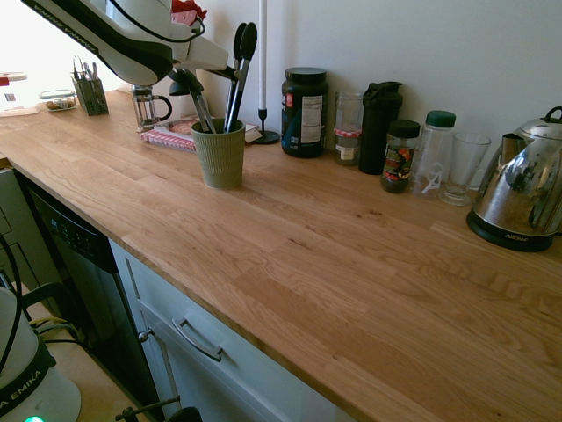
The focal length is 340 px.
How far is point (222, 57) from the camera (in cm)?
66.6
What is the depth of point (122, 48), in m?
0.48
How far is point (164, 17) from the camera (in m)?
0.54
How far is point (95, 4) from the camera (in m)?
0.43
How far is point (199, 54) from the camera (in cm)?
63.9
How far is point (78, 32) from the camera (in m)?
0.45
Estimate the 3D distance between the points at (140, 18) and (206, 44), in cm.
14.9
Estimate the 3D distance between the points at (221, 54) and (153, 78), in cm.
17.3
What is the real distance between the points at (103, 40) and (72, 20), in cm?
4.1
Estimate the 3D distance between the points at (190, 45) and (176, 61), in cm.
4.0
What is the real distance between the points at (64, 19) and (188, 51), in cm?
23.1
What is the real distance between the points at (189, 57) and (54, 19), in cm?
23.9
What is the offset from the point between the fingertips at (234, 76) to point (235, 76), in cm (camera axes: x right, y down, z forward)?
0.3, 0.3, -0.8
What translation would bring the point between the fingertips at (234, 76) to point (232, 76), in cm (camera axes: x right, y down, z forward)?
-0.4, 0.8, -1.6
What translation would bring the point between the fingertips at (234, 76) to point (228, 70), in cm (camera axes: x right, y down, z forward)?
-1.0, 0.0, -3.0
